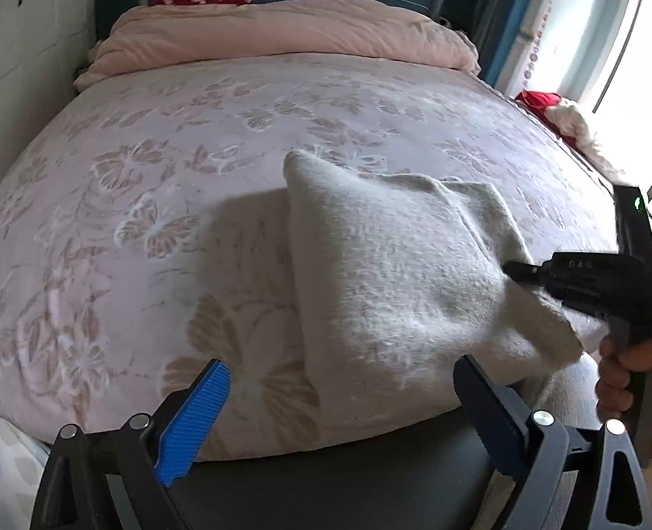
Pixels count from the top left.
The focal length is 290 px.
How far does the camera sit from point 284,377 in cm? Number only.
20.8
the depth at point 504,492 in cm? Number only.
15.2
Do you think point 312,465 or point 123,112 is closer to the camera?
point 312,465
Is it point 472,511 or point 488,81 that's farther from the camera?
point 488,81
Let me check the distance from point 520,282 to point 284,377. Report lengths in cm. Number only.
21.4
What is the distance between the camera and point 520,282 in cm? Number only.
21.6
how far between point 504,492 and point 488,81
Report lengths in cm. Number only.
217.3
